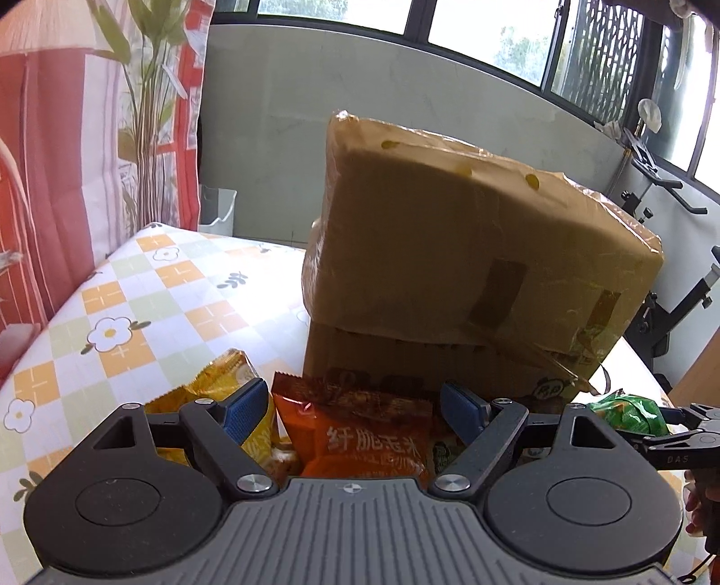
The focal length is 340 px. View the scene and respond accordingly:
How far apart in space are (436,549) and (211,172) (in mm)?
1509

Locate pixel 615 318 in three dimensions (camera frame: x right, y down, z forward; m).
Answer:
(0.231, 0.010, 0.230)

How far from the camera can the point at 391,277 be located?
0.679ft

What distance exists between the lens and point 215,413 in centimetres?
9.8

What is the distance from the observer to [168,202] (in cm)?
59.4

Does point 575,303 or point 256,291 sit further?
point 256,291

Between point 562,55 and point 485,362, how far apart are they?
1947 mm

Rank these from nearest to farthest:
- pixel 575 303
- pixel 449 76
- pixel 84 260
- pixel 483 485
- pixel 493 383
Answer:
1. pixel 483 485
2. pixel 575 303
3. pixel 493 383
4. pixel 84 260
5. pixel 449 76

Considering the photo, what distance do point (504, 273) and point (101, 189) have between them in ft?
1.71

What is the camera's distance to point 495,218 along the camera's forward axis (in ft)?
0.59

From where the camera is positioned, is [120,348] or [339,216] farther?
[120,348]

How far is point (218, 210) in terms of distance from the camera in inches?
40.76

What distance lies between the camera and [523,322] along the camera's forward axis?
22.8 cm

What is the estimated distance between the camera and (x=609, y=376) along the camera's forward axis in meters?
0.40

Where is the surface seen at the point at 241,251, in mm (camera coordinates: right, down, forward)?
(-165, -82, 478)

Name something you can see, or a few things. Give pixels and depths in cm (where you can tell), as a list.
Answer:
- taped cardboard box (450,252): 19.6 cm
- shiny orange bag (360,439)

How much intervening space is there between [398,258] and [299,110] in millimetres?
1263

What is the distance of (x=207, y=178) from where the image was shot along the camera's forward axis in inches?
50.64
